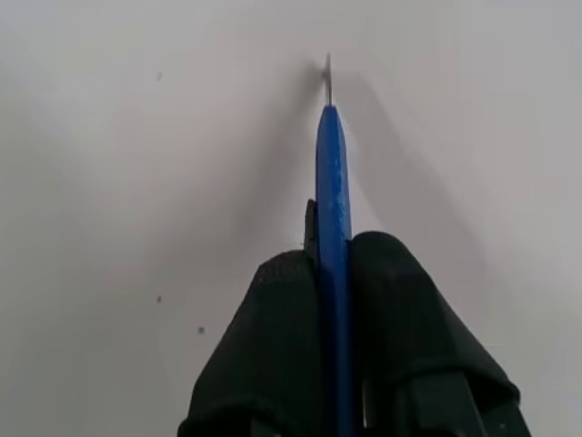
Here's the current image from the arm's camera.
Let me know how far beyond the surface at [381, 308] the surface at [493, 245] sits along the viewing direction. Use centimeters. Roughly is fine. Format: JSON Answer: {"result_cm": 8}
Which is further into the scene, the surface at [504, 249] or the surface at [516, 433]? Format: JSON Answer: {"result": "surface at [504, 249]"}
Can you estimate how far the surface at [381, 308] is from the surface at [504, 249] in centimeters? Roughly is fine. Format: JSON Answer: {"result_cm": 9}
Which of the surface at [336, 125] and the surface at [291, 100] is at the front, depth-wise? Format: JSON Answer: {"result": "surface at [336, 125]"}
